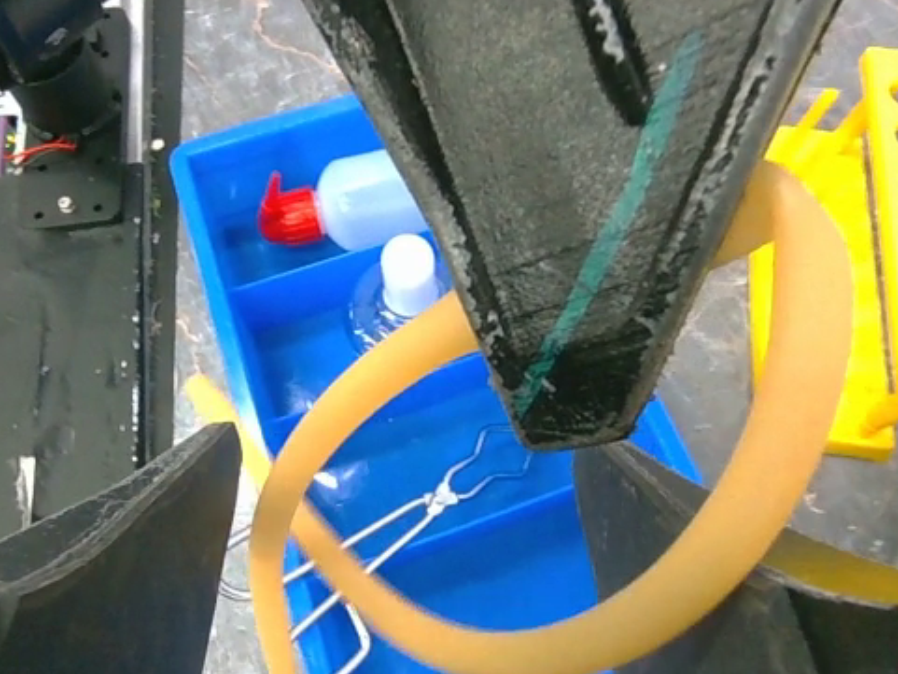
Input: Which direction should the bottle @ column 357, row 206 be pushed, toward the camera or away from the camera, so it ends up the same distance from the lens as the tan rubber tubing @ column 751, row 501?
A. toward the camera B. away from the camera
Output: A
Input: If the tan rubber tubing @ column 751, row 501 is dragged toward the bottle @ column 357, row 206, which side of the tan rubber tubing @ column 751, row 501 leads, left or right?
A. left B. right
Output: A
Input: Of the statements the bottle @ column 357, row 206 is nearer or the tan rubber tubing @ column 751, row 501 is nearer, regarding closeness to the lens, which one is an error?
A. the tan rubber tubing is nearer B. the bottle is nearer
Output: B
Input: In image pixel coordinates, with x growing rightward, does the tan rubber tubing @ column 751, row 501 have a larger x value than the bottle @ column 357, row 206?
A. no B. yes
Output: B
